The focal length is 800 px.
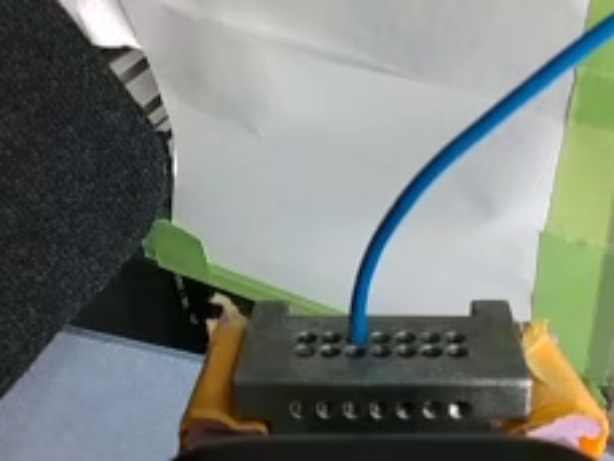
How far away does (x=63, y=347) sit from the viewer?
0.58m

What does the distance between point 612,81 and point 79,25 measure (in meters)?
0.32

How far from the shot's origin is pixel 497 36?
32.6 centimetres

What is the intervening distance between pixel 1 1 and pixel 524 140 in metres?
0.30

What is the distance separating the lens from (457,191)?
1.289 feet

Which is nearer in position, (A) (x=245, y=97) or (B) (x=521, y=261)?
(B) (x=521, y=261)

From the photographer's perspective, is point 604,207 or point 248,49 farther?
point 248,49

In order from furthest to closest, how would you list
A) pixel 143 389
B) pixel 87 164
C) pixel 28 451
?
pixel 28 451
pixel 143 389
pixel 87 164

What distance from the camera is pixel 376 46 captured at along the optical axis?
370 millimetres

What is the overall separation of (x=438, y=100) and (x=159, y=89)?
8.42 inches

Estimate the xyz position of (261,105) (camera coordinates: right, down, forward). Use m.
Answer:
(-0.025, -0.069, 0.453)

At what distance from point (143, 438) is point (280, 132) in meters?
0.29

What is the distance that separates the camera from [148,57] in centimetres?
49.7

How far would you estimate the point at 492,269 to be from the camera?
41.6 cm

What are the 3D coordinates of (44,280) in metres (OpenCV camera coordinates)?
(-0.151, 0.029, 0.480)

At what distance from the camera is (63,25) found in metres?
0.49

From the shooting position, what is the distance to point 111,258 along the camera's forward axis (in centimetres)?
51.0
